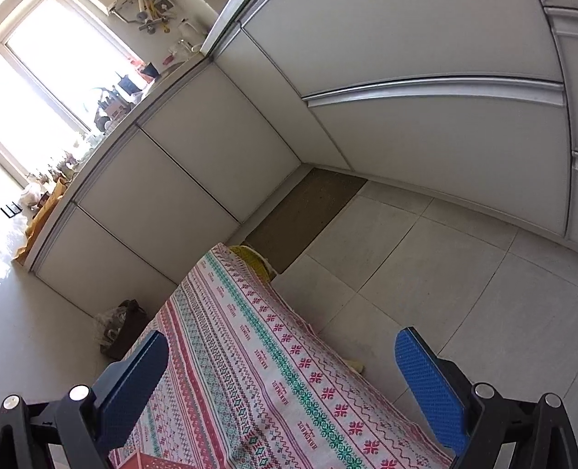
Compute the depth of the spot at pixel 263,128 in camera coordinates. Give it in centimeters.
116.4cm.

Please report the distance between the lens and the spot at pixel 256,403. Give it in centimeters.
I'd say 32.1cm.

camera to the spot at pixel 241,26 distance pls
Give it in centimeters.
It's about 64.2cm away.

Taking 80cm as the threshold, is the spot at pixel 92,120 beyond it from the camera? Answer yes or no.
yes

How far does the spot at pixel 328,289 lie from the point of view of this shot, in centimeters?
It's 81.7cm away.

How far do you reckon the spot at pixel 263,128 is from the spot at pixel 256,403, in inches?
Roughly 42.8in.

